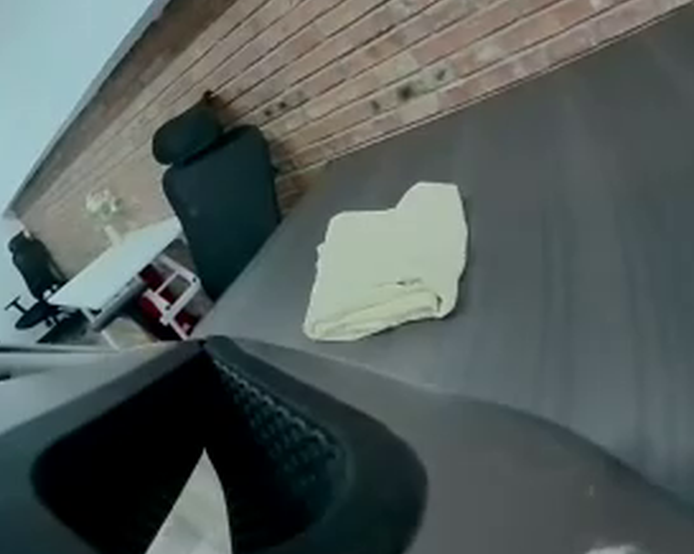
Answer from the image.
Input: What depth does the camera see the surface at 64,268 at (centimeters)?
Output: Looks like 318.6 centimeters.
Input: What depth does the camera see the surface at 47,31 at (centimeters)?
Output: Looks like 94.8 centimeters.
Input: What depth does the camera see the surface at 400,339 at (centimeters)?
Output: Looks like 47.1 centimeters.
Input: What depth does the camera see the surface at 191,11 at (centimeters)?
Output: Looks like 88.6 centimeters.
Input: What depth does the camera see the surface at 443,8 at (centimeters)?
Output: Looks like 72.8 centimeters.
Input: What depth does the camera see the surface at 212,290 at (centimeters)?
Output: Looks like 133.5 centimeters.
Input: The surface at 532,3 is how far from the camera (centimeters)?
Output: That's 66.8 centimeters.
